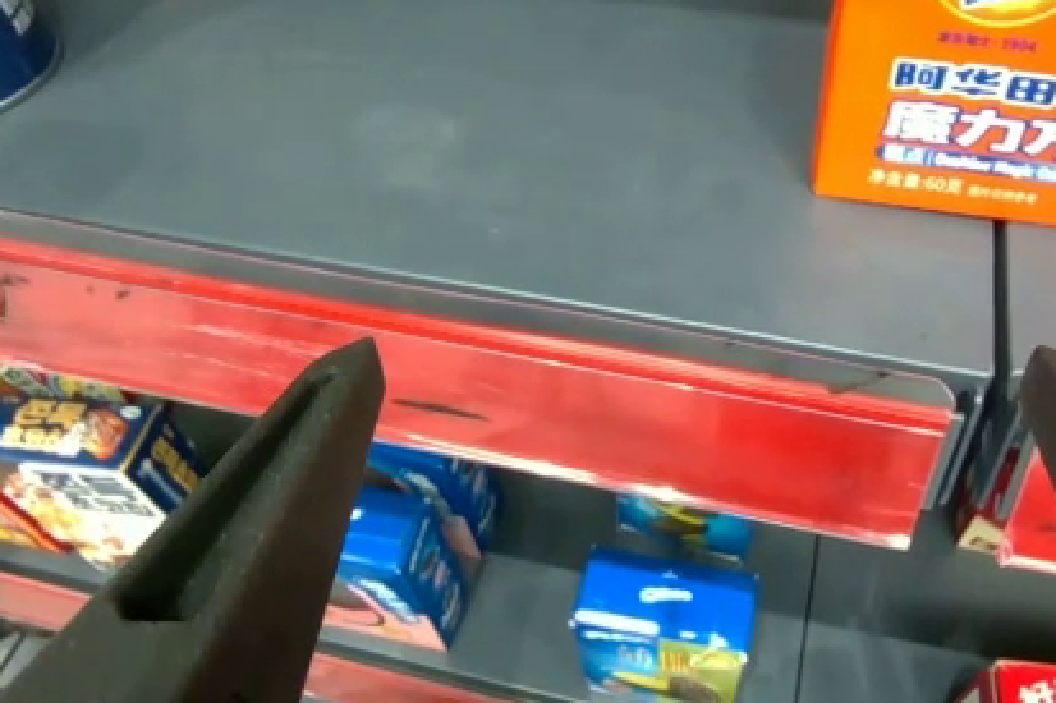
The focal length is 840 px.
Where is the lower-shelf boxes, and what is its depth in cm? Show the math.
Position in the image: (666, 632)
Edges: (573, 612), (751, 647)
Apparent size = √((751 - 573)² + (647 - 612)²) = 181 px
Physical size ≈ 10.6 cm
Distance = focal length · physical size / apparent size = 840 · 10.6 / 181 = 49.2 cm
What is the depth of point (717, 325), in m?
0.220
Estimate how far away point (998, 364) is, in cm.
22.0
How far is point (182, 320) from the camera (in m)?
0.239
